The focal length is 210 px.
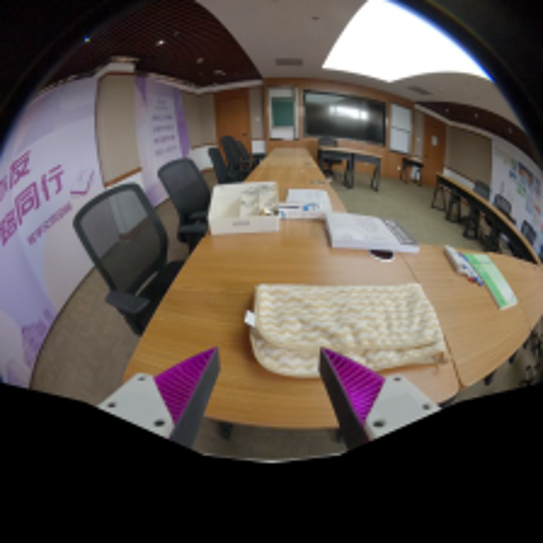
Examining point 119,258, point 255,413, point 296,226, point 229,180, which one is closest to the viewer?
point 255,413

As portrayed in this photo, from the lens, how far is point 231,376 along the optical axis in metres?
0.283

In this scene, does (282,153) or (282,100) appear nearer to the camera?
(282,153)

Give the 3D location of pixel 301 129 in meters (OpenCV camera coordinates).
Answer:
(0.762, -3.580, 4.484)

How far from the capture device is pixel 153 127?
97.53 inches

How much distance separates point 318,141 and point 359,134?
4.600ft

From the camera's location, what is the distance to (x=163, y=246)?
1.056 metres

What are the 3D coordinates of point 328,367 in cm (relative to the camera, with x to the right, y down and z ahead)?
(3.6, 6.1, 12.1)

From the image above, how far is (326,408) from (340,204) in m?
0.790

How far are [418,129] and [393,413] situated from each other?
23.302 ft

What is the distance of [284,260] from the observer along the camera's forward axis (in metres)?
0.517

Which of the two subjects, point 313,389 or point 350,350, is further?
point 350,350

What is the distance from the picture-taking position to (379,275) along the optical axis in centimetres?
45.9

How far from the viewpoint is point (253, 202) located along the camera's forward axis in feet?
2.109

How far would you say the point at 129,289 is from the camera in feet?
2.681

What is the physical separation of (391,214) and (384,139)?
341.4 centimetres

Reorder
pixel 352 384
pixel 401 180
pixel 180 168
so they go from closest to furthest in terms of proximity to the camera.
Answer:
pixel 352 384 → pixel 180 168 → pixel 401 180

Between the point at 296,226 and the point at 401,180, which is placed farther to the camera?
the point at 401,180

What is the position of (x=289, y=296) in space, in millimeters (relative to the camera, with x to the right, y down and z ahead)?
(32, 47, 376)

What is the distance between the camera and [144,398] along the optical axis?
0.071 metres

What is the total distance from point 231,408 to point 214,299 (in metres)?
0.226

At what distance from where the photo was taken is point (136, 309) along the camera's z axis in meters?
0.551

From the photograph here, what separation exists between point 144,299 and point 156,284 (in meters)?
0.419
